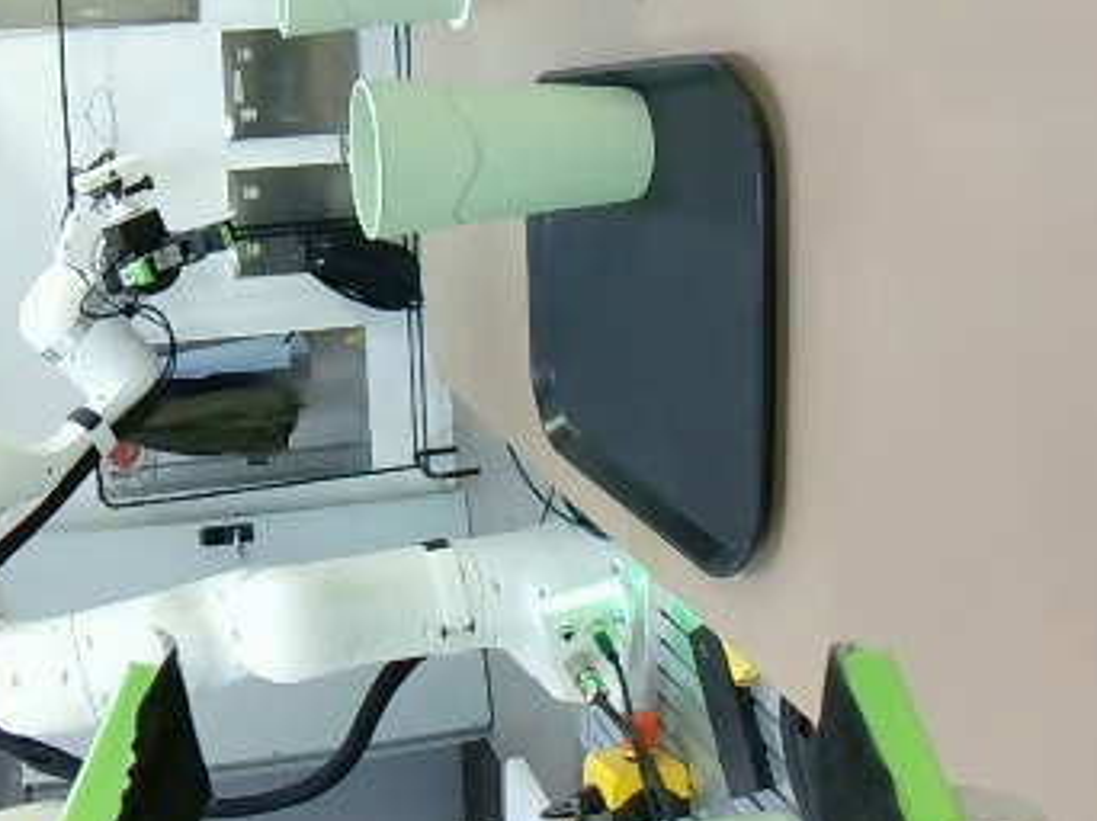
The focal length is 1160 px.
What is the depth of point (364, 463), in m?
4.55
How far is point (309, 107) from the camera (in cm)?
427.8
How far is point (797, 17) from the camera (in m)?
0.48
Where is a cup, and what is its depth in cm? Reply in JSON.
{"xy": [447, 158], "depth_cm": 58.9}
